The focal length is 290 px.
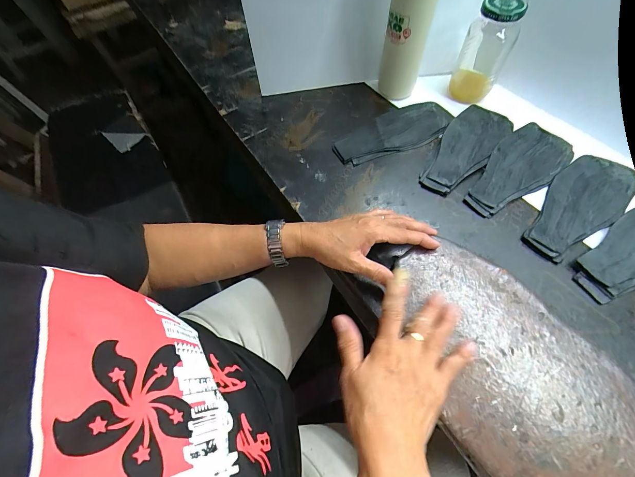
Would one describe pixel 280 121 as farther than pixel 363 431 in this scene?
Yes

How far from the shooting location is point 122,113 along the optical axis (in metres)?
1.01

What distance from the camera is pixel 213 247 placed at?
34.6cm

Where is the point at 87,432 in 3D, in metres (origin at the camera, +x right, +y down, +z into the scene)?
(-0.122, 0.102, 0.154)

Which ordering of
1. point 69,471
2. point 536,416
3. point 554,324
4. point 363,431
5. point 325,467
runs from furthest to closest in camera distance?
point 325,467 → point 554,324 → point 536,416 → point 363,431 → point 69,471

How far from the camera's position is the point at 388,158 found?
454 mm

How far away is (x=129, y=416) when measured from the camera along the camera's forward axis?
0.17 metres

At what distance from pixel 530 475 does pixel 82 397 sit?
34.7cm

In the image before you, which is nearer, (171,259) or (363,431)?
(363,431)

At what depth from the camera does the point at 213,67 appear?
689 millimetres

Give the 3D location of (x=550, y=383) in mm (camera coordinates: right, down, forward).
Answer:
(227, 140, 285)

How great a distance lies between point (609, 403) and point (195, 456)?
0.36 m

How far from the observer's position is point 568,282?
0.35m

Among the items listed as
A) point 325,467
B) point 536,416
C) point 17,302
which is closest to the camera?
point 17,302

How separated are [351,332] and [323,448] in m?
0.23

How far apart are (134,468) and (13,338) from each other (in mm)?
95

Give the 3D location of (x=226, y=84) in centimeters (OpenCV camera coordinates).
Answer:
(-19.5, -32.8, 61.1)

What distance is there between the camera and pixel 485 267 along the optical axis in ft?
1.12

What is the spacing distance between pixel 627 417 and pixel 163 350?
1.339ft

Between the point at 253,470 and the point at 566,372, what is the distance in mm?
305

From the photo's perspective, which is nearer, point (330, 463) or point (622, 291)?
point (622, 291)

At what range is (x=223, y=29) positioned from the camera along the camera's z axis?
78.9 cm

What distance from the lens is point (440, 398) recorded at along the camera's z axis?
268mm
